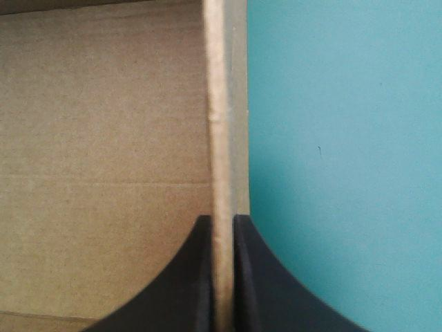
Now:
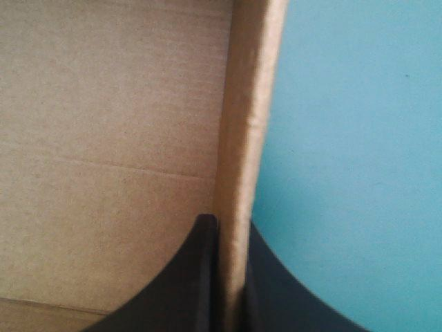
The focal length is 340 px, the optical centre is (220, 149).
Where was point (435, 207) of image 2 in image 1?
[347, 228]
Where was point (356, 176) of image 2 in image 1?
[296, 205]
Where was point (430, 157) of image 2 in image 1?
[343, 195]
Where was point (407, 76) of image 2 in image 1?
[327, 146]
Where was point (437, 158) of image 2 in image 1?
[347, 196]
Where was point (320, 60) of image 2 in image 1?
[276, 136]
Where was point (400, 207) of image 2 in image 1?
[324, 226]
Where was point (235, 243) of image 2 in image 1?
moved
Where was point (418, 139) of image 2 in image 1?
[334, 184]
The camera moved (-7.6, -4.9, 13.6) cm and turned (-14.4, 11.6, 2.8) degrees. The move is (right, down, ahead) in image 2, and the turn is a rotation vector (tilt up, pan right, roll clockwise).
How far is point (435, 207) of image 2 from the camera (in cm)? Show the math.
In image 1: (347, 228)
Lens distortion: small
Without the rotation = (347, 228) rotated by (14.4, -11.6, -2.8) degrees = (272, 135)
Parallax in x = 272 - 435 = -163 px
Pixels from centre = 272 - 220 = 52 px
Depth = (focal length * move right - pixels from centre * move ahead) / parallax = (340 * (-7.6) - 52 * 13.6) / (-163) = (-2584 - 707.2) / (-163) = -3291.2 / (-163) = 20.2 cm
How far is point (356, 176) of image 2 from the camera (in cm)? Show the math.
In image 1: (296, 205)
Lens distortion: small
Without the rotation = (296, 205) rotated by (14.4, -11.6, -2.8) degrees = (226, 116)
Parallax in x = 226 - 356 = -130 px
Pixels from centre = 226 - 220 = 6 px
Depth = (focal length * move right - pixels from centre * move ahead) / parallax = (340 * (-7.6) - 6 * 13.6) / (-130) = (-2584 - 81.6) / (-130) = -2665.6 / (-130) = 20.5 cm
